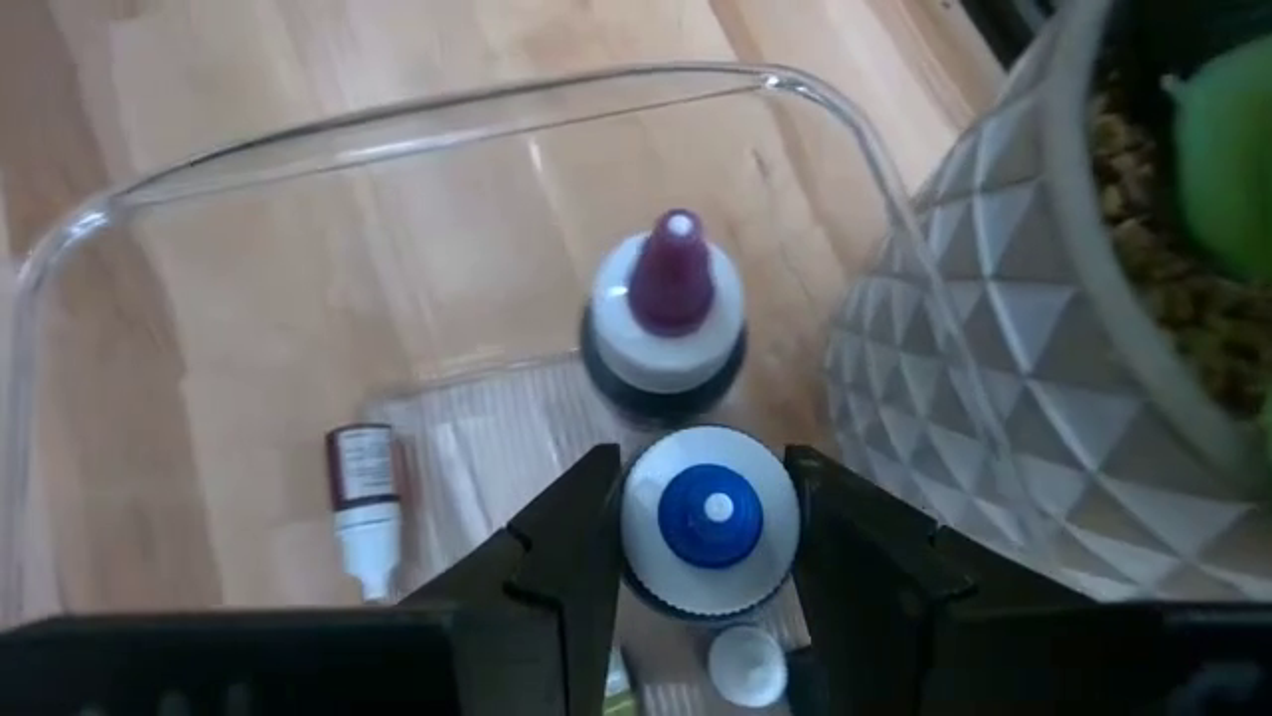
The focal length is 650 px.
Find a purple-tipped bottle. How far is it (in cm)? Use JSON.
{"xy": [670, 299], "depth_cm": 10.0}
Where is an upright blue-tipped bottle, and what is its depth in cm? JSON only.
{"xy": [712, 512], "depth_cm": 8.7}
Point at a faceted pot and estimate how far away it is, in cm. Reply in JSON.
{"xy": [996, 299], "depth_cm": 10.4}
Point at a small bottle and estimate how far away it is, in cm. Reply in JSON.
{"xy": [360, 496], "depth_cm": 18.0}
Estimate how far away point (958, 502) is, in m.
0.137
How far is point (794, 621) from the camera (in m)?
0.189
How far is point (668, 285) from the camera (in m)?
0.097
